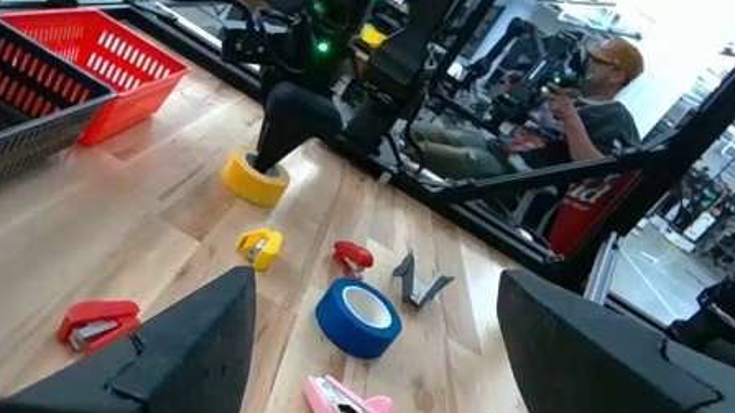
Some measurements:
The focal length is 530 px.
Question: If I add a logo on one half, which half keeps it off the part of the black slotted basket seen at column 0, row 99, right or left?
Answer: right

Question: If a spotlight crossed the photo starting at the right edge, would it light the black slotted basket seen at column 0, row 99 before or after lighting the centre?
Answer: after

